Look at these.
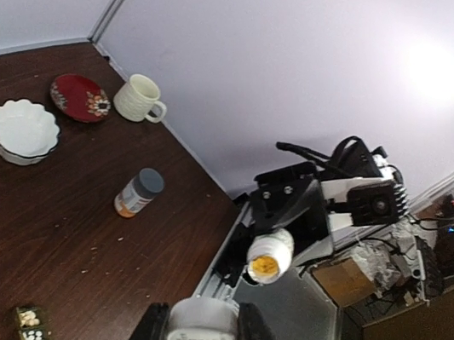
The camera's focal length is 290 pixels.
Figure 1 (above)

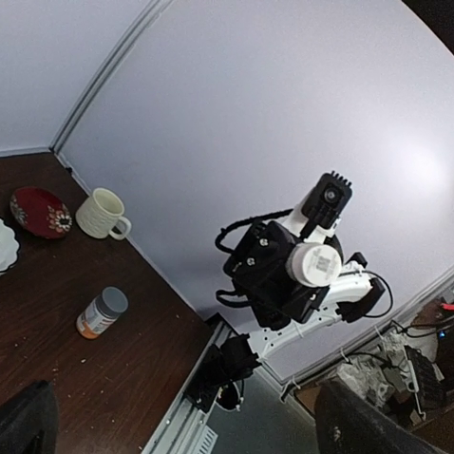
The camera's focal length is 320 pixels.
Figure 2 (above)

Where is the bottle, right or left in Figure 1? left
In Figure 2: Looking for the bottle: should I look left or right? left
